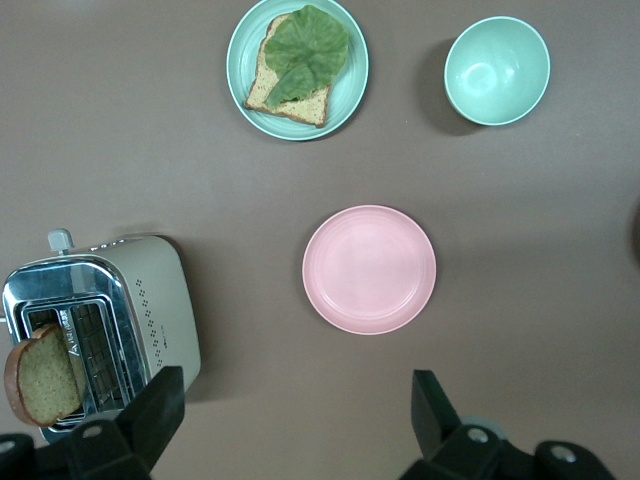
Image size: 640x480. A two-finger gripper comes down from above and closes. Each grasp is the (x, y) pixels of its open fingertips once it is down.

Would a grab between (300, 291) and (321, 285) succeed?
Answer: Yes

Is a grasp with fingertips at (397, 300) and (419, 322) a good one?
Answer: Yes

